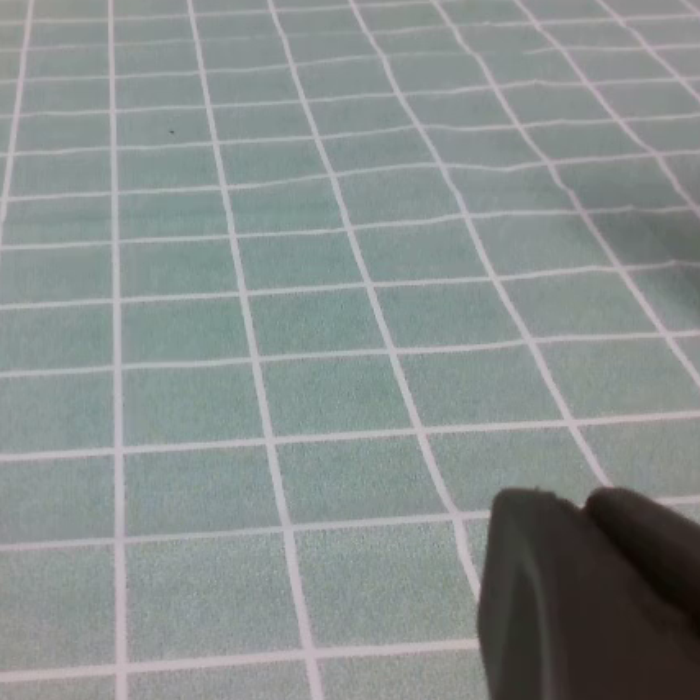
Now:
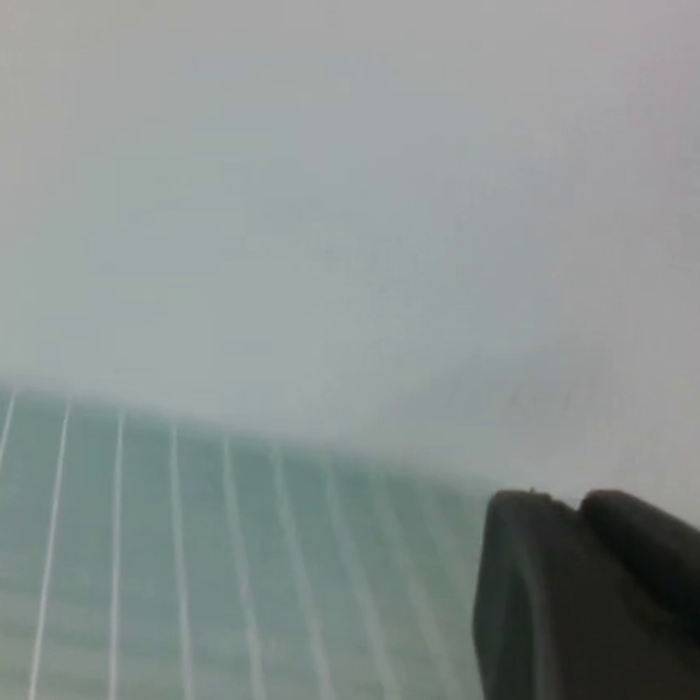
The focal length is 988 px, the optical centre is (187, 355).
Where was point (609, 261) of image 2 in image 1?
out of view
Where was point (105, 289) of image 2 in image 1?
out of view
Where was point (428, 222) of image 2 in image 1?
out of view
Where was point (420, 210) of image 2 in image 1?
out of view
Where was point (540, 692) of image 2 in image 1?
on the gripper
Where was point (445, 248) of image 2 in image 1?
out of view
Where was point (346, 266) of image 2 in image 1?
out of view
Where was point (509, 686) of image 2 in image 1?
on the gripper
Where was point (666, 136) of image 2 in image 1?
out of view
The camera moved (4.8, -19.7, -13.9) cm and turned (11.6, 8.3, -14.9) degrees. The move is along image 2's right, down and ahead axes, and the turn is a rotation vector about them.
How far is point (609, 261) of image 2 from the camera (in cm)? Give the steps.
Match in image 1: out of view, so can't triangulate
Depth by eye: about 67.1 cm
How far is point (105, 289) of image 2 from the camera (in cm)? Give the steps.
Match in image 1: out of view, so can't triangulate
Depth by eye: about 67.0 cm
